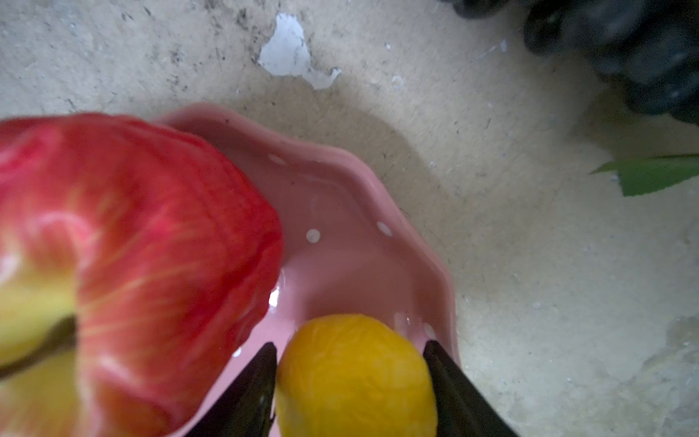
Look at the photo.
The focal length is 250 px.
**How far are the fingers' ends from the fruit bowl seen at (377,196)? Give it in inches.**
2.3 in

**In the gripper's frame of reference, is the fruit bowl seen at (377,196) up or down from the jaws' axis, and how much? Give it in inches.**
up by 2.2 in

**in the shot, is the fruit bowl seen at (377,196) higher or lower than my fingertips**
higher

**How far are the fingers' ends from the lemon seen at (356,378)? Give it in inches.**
1.1 in

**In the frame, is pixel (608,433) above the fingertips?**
no

